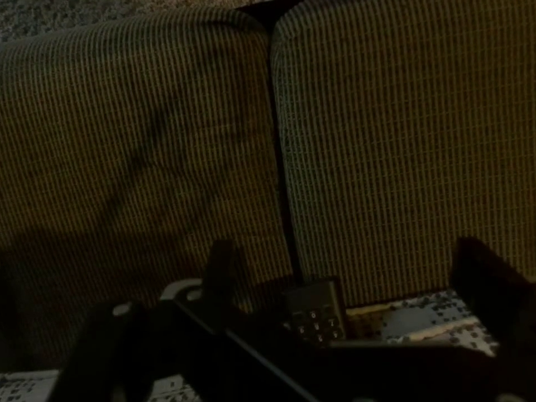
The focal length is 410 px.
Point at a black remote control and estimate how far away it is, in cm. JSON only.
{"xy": [314, 300], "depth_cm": 33.1}
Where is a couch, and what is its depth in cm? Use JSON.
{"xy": [336, 132], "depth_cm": 34.8}
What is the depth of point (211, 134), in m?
0.37
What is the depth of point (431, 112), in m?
0.34
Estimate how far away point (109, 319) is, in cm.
10.3
